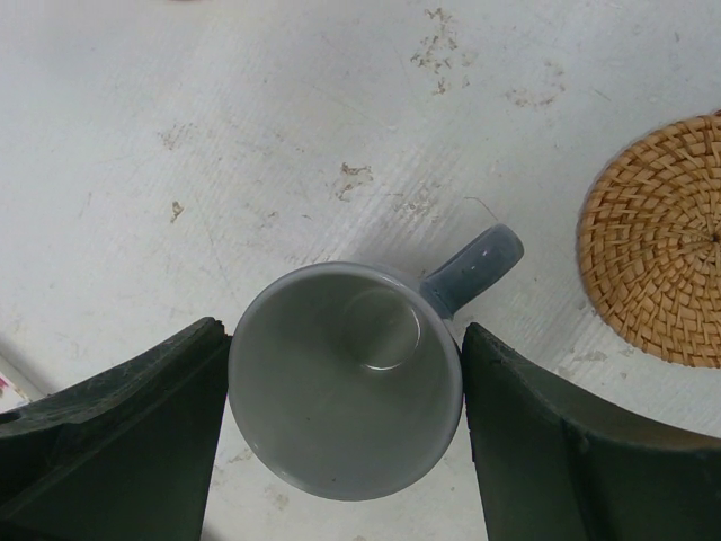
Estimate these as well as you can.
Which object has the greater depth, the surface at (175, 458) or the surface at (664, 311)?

The surface at (664, 311)

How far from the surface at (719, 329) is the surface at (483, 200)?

~11.4 centimetres

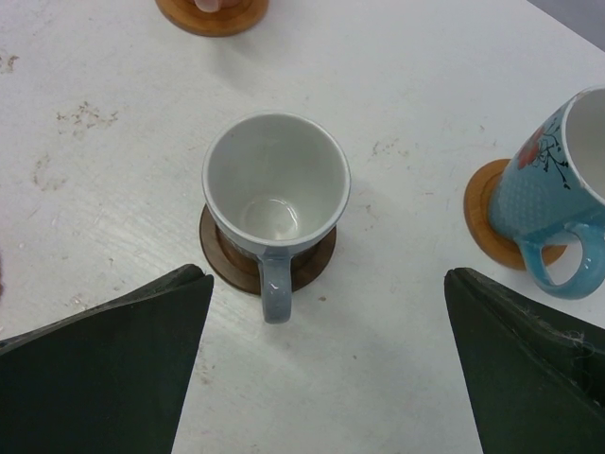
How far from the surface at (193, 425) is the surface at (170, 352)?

~14.5 centimetres

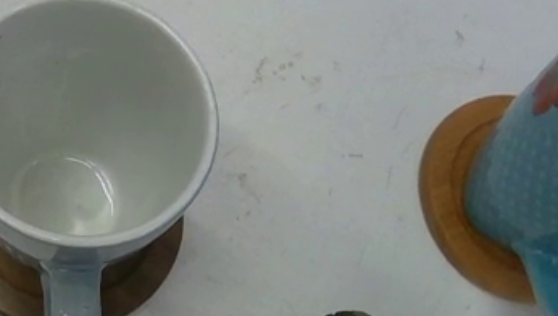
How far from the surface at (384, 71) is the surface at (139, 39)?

~15.7 centimetres

